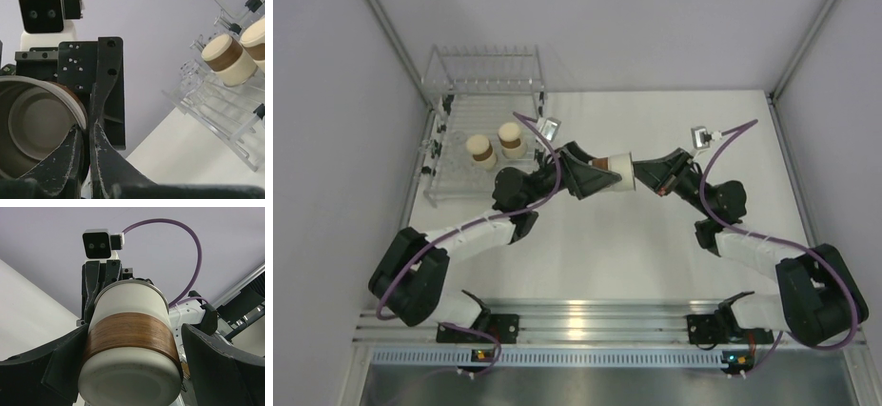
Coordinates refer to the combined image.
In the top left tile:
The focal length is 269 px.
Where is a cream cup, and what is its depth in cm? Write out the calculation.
Location: (237, 67)
Opposite edges: (211, 40), (246, 80)
Size in pixels = sqrt((246 - 211)^2 + (80 - 40)^2) = 53 px
Physical size ≈ 10.3 cm
Distance from the camera = focal length * physical size / size in pixels = 269 * 10.3 / 53 = 52.3 cm
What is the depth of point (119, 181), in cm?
7.4
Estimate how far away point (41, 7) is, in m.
0.26
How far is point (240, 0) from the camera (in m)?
0.66
